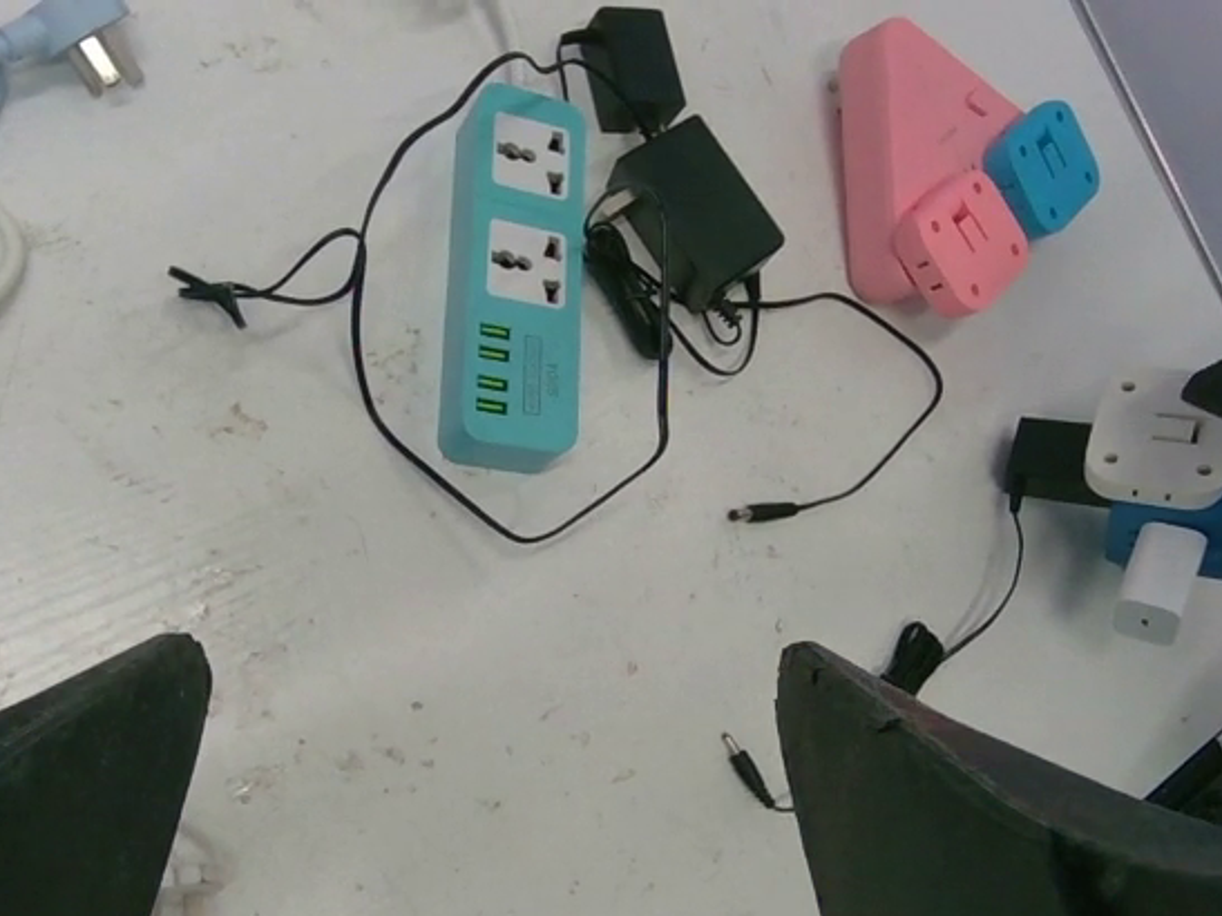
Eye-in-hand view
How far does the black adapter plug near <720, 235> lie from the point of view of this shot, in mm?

421 millimeters

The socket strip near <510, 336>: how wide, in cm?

5.3 centimeters

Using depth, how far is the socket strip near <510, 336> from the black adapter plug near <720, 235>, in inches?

4.4 inches

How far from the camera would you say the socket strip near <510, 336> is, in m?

0.384 meters

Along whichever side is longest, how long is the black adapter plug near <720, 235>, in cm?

7.3 centimeters

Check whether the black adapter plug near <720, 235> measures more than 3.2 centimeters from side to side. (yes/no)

Yes

